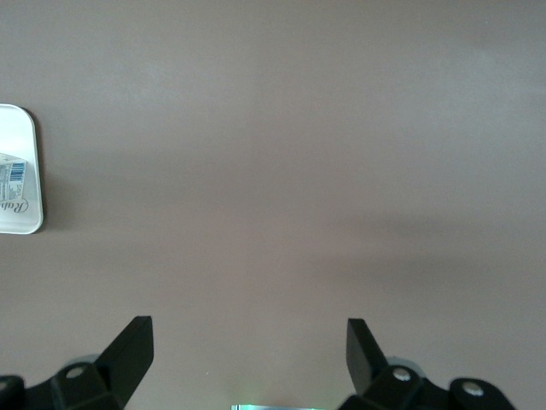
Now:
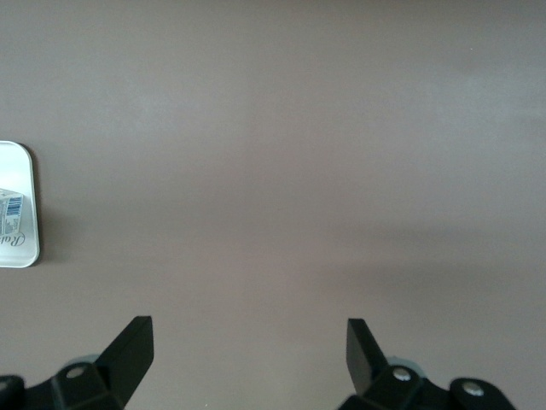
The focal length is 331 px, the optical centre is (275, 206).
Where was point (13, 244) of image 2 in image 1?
[16, 211]
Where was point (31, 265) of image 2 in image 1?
[35, 232]
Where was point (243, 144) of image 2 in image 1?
[250, 115]
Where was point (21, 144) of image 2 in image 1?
[24, 108]
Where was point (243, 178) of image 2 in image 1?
[250, 149]
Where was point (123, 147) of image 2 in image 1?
[128, 114]
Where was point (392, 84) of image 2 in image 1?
[404, 56]
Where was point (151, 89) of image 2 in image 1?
[158, 54]
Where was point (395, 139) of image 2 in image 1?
[404, 114]
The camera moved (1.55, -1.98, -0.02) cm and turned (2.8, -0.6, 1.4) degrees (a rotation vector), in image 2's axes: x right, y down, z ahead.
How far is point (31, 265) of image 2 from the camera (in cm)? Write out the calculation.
Match in image 1: (35, 232)
Lens distortion: small
Corrected for the turn = (35, 232) rotated by (-2.8, 0.6, -1.4) degrees = (40, 254)
Parallax in y = 254 − 265 = -11 px
Pixels from centre = 254 − 206 = 48 px
Depth = (focal length × move down − pixels from centre × move ahead) / parallax = (331 × (-1.98) − 48 × (-0.02)) / (-11) = (-655.38 − (-0.96)) / (-11) = -654.42 / (-11) = 59.5 cm
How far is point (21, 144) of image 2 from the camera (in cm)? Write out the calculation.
Match in image 1: (24, 108)
Lens distortion: small
Corrected for the turn = (24, 108) rotated by (-2.8, 0.6, -1.4) degrees = (30, 132)
Parallax in y = 132 − 144 = -12 px
Pixels from centre = 132 − 206 = -74 px
Depth = (focal length × move down − pixels from centre × move ahead) / parallax = (331 × (-1.98) − (-74) × (-0.02)) / (-12) = (-655.38 − 1.48) / (-12) = -656.86 / (-12) = 54.7 cm
